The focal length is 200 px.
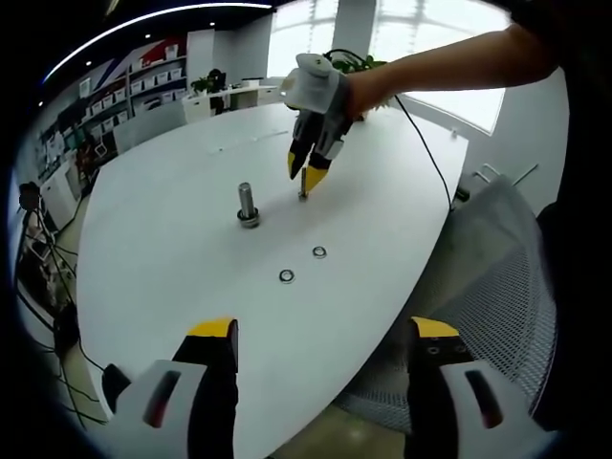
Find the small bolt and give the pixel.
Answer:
[302, 192]

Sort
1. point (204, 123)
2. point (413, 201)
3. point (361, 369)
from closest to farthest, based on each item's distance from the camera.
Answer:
point (361, 369) < point (413, 201) < point (204, 123)

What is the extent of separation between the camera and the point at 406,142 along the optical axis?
0.78 m

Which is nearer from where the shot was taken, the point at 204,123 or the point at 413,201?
the point at 413,201

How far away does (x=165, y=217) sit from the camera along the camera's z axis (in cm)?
29.9

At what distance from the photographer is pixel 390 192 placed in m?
0.42

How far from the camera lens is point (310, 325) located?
0.20 meters

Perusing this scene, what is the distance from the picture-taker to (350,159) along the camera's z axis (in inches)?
20.69

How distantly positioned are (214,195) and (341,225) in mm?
247

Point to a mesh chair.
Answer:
[497, 287]

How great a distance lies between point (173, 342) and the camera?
161mm

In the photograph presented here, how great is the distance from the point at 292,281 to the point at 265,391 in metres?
0.13

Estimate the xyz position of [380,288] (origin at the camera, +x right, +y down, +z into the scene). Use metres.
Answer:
(0.084, 0.070, 0.246)

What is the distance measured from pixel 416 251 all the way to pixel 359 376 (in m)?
0.21

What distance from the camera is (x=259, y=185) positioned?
1.274 ft

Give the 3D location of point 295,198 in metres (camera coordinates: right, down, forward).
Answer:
(-0.035, -0.065, 0.364)

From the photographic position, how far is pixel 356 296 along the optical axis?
235mm

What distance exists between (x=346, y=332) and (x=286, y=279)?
9.6 centimetres

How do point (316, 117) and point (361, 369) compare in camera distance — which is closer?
point (361, 369)
